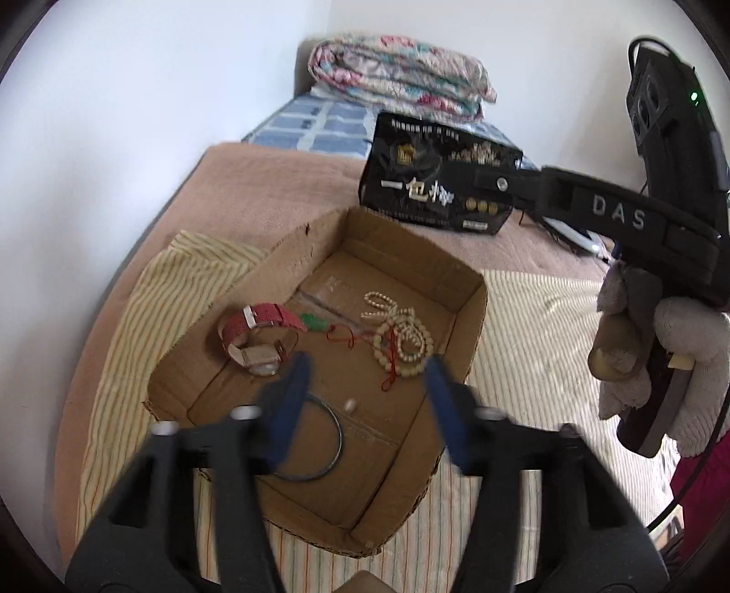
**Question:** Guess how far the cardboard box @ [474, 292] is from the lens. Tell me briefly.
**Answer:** Maybe 26.4 centimeters.

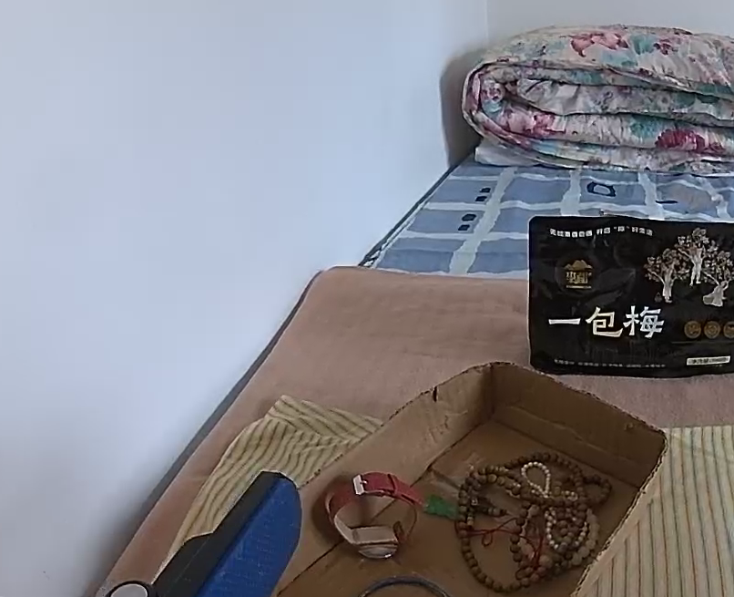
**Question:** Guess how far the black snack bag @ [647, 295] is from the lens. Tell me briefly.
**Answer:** Maybe 47.4 centimeters.

